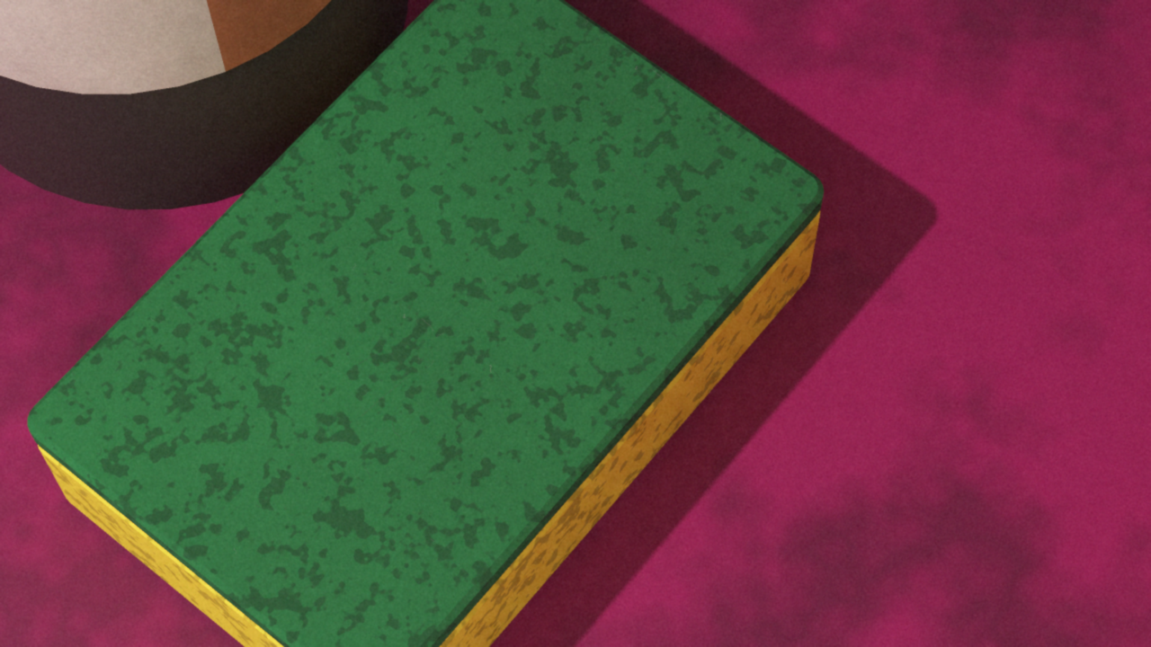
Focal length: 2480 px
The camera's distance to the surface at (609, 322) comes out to thirty-nine centimetres.
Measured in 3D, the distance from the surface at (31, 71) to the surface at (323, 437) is seven centimetres.
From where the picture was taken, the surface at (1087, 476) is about forty-one centimetres away.
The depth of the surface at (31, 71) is thirty-nine centimetres.
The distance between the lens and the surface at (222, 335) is thirty-nine centimetres.
